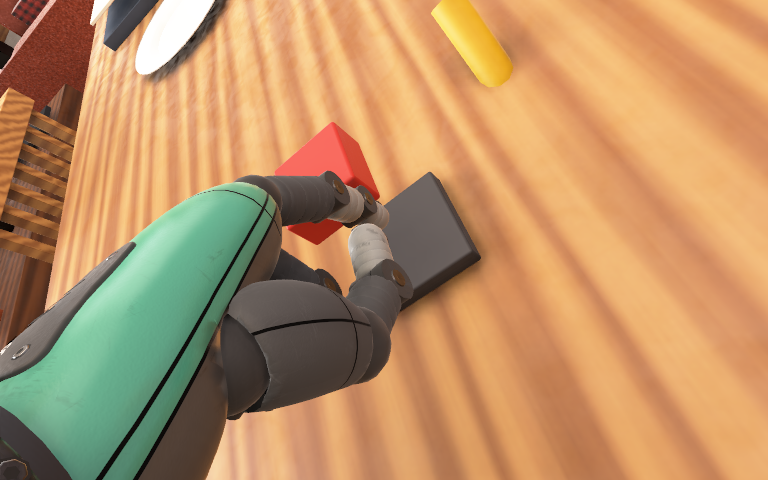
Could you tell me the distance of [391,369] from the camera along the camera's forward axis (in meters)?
0.321

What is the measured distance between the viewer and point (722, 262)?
0.764 feet

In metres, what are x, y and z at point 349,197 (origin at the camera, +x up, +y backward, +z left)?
(0.017, -0.188, 0.014)

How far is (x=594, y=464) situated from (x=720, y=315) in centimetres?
9.5

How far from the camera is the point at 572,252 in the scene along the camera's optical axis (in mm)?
279

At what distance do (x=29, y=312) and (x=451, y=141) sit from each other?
6.003ft

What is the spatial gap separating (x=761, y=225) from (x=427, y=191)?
19.2cm

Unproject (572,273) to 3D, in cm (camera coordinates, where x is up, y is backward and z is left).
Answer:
(-2.0, -27.4, -11.1)

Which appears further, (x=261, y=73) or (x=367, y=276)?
(x=261, y=73)

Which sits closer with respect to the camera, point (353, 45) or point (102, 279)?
point (102, 279)

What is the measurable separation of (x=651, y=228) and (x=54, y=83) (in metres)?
3.278

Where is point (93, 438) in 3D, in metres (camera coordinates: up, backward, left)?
(-0.028, -0.066, 0.041)

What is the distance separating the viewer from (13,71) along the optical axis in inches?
100.94

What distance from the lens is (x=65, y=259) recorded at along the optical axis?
2.488 ft

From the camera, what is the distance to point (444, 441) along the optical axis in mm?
281

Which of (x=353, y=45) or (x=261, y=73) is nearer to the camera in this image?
(x=353, y=45)

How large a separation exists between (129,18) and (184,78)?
427mm

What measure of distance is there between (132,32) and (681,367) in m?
1.207

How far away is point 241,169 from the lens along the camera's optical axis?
0.541 metres

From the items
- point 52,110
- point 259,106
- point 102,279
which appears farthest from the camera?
point 52,110

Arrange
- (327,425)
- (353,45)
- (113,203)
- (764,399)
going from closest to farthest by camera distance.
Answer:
(764,399), (327,425), (353,45), (113,203)

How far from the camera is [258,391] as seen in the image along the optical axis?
0.097m

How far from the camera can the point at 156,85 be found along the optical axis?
821 millimetres
